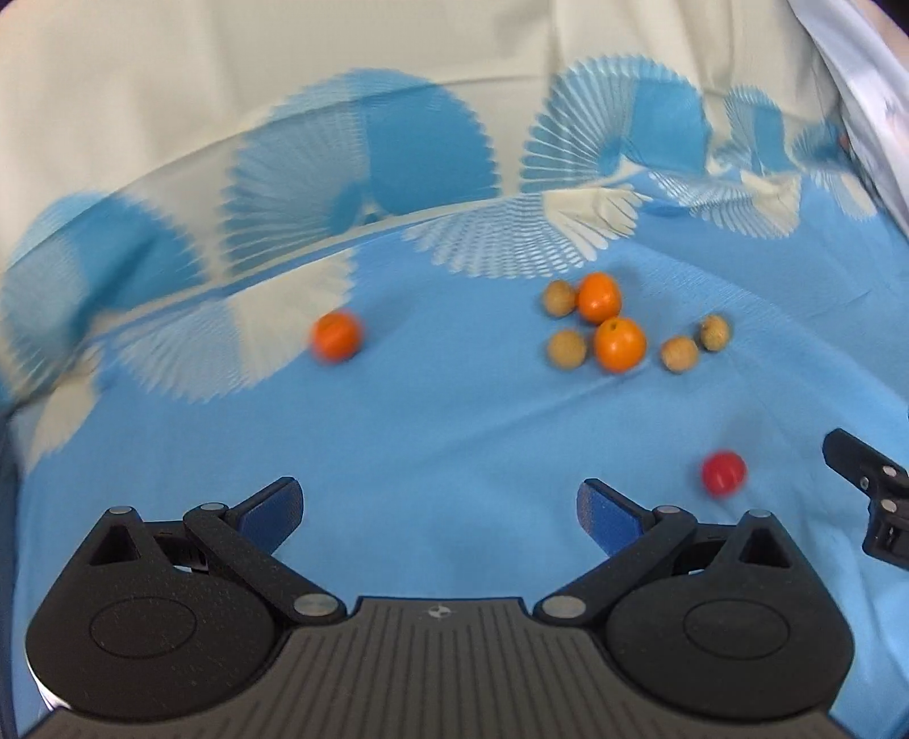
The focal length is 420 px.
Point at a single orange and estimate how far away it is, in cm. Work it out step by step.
Pixel: (337, 336)
Endpoints: (316, 357), (356, 317)
Apparent size = sqrt((356 - 316)**2 + (357 - 317)**2) = 57 px
Physical size ~ 4.1 cm
Distance from the camera = focal length * physical size / apparent size = 420 * 4.1 / 57 = 30.2 cm
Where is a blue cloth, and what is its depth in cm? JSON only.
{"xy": [443, 432], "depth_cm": 27.4}
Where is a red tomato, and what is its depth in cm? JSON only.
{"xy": [723, 472], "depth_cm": 21.7}
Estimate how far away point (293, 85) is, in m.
0.274
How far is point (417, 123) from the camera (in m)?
0.332
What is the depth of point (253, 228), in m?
0.338
